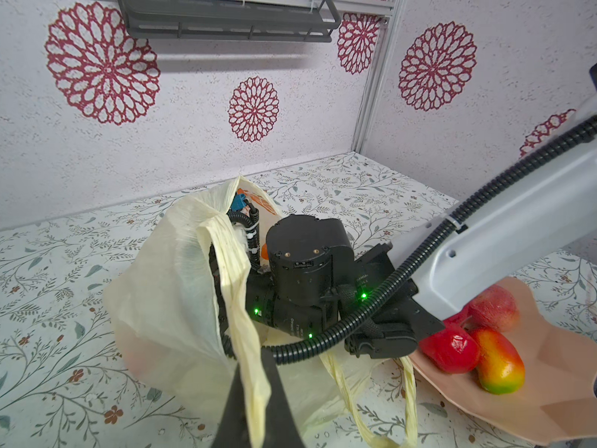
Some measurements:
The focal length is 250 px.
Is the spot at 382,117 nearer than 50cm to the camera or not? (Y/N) N
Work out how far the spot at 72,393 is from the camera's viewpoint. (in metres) 0.261m or so.
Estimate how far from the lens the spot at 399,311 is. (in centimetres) 20.9cm.
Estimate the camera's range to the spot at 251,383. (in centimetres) Approximately 7.3cm.
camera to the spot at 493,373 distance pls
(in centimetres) Maybe 34.1cm.
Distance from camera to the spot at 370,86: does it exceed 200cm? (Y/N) N
